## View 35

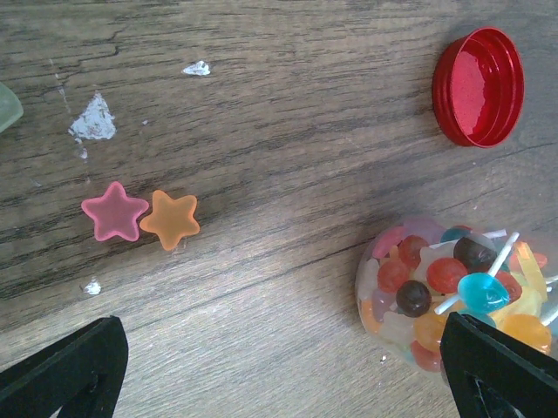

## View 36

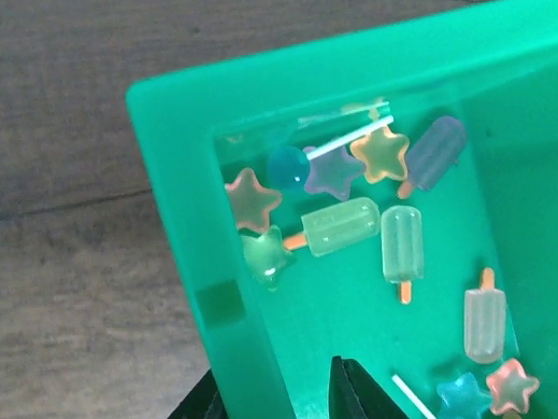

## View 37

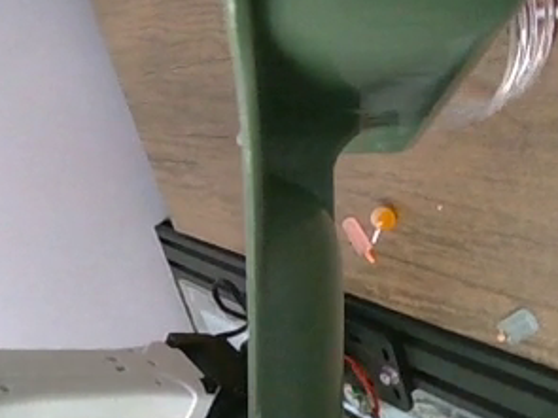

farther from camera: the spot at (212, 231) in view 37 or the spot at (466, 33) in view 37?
spot at (212, 231) in view 37

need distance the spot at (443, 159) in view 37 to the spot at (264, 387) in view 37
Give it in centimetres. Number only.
34.9

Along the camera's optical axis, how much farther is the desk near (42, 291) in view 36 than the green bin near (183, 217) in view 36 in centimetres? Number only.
6.6

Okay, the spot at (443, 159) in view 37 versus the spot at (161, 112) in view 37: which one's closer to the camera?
spot at (443, 159) in view 37

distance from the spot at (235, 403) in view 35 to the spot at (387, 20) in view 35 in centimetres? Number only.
19.8

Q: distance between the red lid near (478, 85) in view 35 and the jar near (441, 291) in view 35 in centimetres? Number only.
13.9

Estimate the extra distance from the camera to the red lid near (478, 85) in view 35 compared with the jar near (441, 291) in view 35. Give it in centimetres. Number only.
6.8

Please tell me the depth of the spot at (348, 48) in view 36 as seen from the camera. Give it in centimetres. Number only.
7.0

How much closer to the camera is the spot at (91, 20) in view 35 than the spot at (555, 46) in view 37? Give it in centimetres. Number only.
12.6

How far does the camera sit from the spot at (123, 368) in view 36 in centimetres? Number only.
13.6

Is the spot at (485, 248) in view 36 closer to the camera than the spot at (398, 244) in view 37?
yes

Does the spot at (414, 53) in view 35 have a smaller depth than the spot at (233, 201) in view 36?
no

